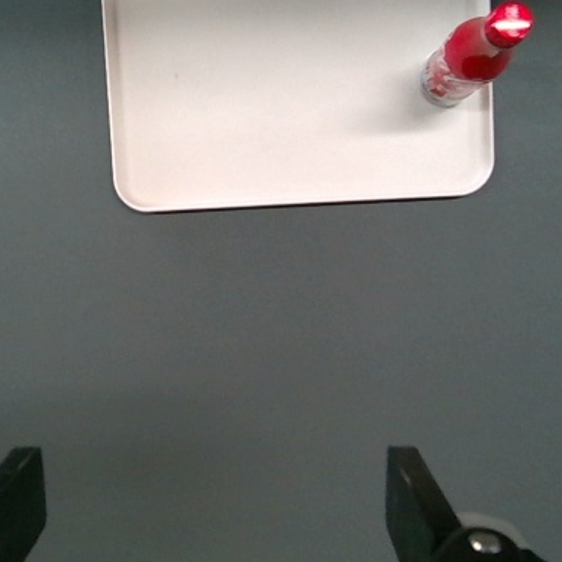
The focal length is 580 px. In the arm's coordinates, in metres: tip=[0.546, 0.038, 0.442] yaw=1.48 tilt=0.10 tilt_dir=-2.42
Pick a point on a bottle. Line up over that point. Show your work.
Bottle: at (469, 55)
Spot straight below the gripper: (269, 281)
Error right in the picture ≈ 0.157 m
Error up in the picture ≈ 0.184 m
Picture right, in the arm's axes = (cos(yaw), sin(yaw)) = (cos(1.48), sin(1.48)) = (0.091, 0.996)
Picture up, in the arm's axes = (-sin(yaw), cos(yaw)) = (-0.996, 0.091)
Move = error right × picture right + error up × picture up = 0.157 × (0.091, 0.996) + 0.184 × (-0.996, 0.091) = (-0.169, 0.173) m
Target = tip + move = (0.546, 0.038) + (-0.169, 0.173) = (0.377, 0.211) m
Length of the move = √((-0.169)² + 0.173²) = 0.242 m
Already lined up (within 0.02 m)? 0.242 ≥ 0.02, so no
